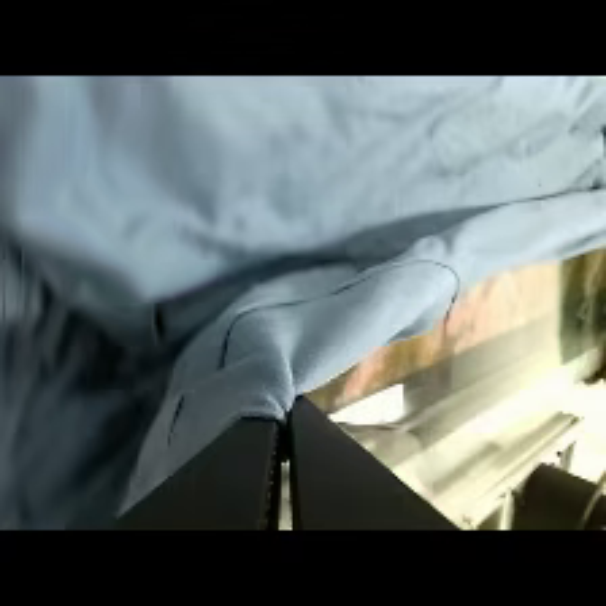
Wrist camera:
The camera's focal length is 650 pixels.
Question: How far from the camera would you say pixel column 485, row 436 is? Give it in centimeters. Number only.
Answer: 68.6

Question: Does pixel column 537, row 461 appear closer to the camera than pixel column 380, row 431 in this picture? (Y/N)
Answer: N

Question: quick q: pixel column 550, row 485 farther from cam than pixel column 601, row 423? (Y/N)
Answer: N

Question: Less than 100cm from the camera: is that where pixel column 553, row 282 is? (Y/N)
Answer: Y

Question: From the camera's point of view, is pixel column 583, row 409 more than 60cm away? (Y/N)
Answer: Y

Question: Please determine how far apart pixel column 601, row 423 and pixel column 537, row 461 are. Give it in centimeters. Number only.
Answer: 32.2

